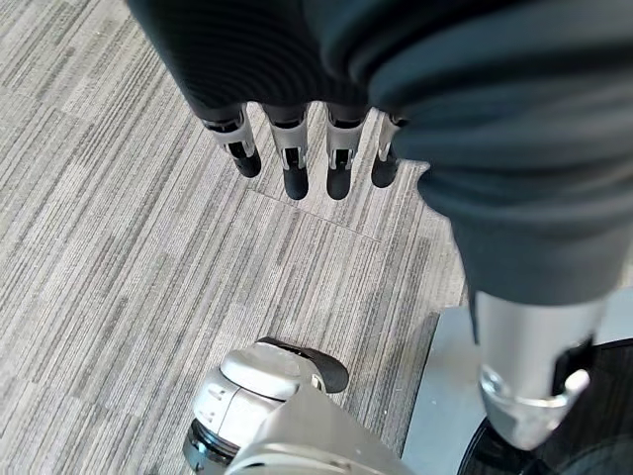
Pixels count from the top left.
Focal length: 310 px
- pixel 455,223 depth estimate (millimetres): 65
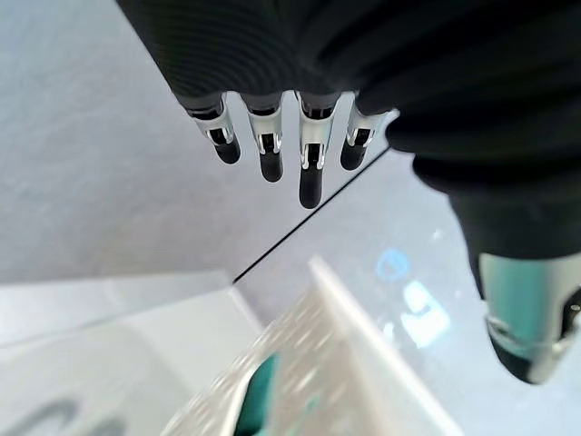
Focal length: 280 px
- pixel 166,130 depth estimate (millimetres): 511
